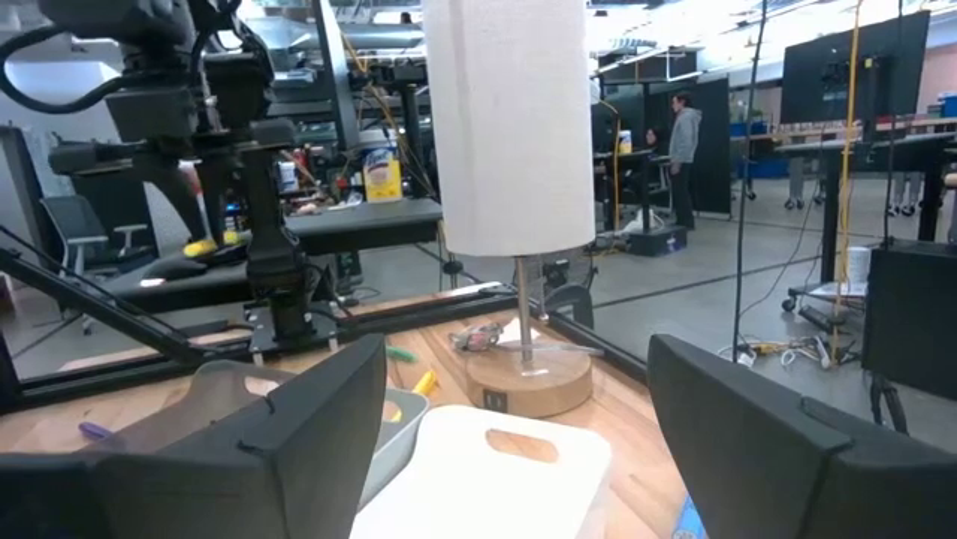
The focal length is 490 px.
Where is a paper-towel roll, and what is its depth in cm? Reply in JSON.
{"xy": [510, 92], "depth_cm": 39.6}
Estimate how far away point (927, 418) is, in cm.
185.1
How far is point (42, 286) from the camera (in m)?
0.613
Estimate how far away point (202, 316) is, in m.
1.042
